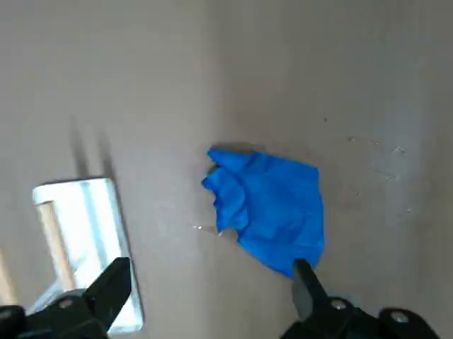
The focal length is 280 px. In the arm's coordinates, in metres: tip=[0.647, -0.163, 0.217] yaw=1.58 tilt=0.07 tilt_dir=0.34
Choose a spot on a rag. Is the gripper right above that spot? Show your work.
Rag: at (273, 209)
Spot straight below the gripper: (220, 183)
Gap right in the picture: about 0.068 m
Gap up in the picture: about -0.034 m
Picture right, in the arm's axes = (cos(yaw), sin(yaw)) = (cos(1.58), sin(1.58)) = (-0.009, 1.000)
Picture up, in the arm's axes = (-sin(yaw), cos(yaw)) = (-1.000, -0.009)
Move = gap right * picture right + gap up * picture up = 0.068 * (-0.009, 1.000) + (-0.034) * (-1.000, -0.009) = (0.033, 0.068) m
Target = tip + move = (0.647, -0.163) + (0.033, 0.068) = (0.680, -0.095) m
Distance to move = sqrt(0.033^2 + 0.068^2) = 0.076 m
Lined up (within 0.02 m)? 0.076 >= 0.02, so no
